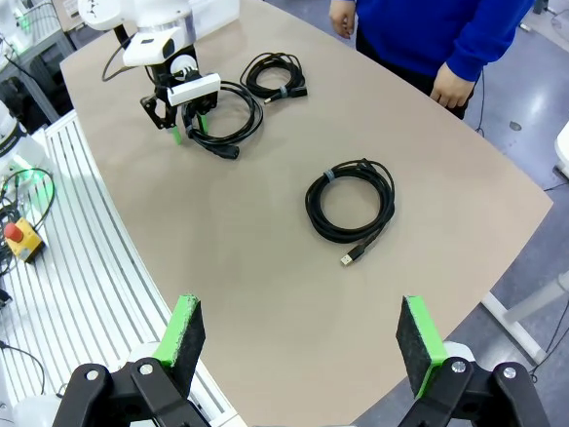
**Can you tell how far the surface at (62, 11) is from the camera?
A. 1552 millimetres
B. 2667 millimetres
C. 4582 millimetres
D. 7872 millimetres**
A

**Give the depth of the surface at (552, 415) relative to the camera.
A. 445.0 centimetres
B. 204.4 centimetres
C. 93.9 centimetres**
C

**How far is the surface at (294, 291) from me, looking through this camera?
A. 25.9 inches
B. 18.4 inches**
B

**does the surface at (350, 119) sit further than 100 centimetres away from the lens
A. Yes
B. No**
B

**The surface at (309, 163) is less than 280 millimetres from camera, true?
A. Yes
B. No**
B

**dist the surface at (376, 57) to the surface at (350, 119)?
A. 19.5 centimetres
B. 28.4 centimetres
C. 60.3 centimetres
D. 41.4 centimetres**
D

